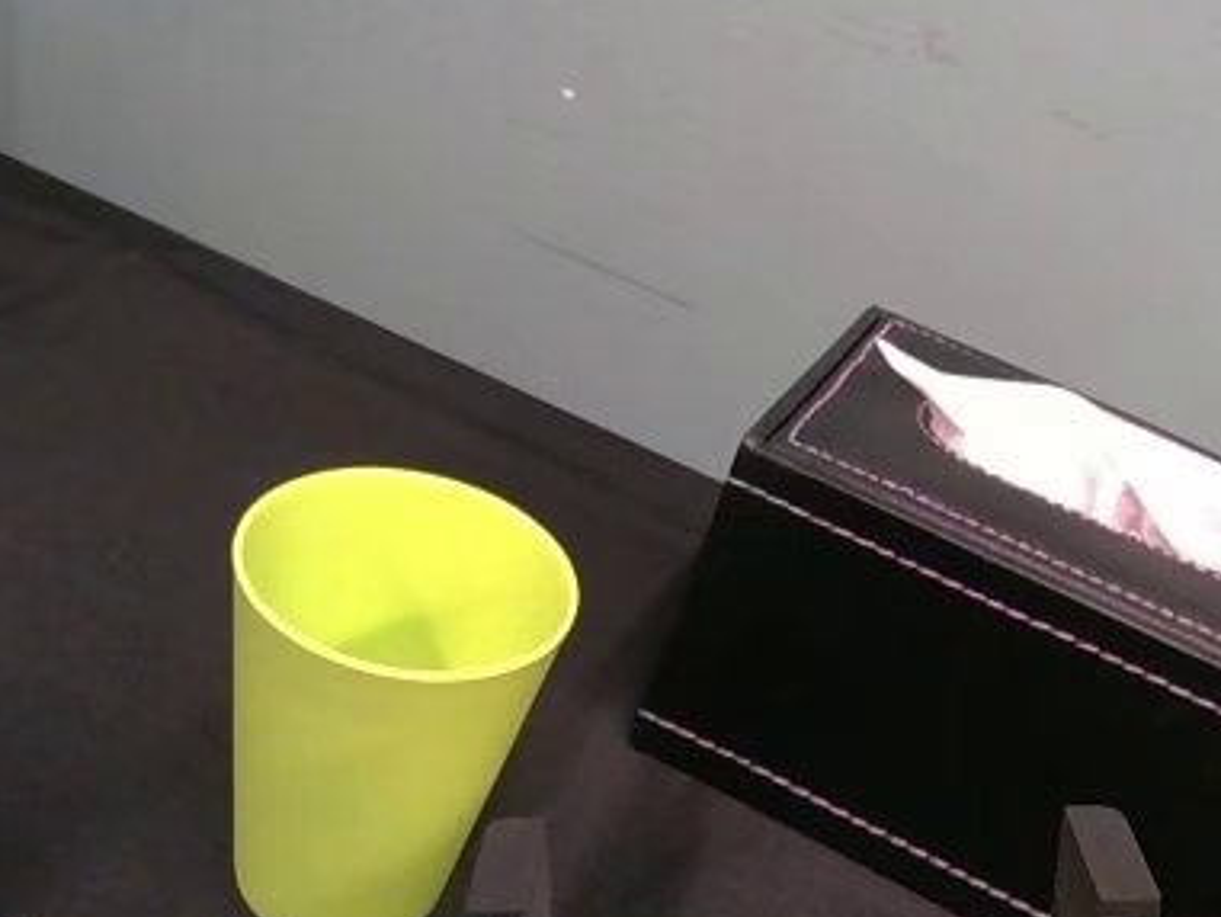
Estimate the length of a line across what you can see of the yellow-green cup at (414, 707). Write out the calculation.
True size ≈ 5.3 cm
Edge pixels: (237, 709), (528, 706)
Size in the image = √((528 − 237)² + (709 − 706)²) = 291 px
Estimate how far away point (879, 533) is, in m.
0.286
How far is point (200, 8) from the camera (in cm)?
77.3
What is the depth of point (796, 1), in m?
0.651
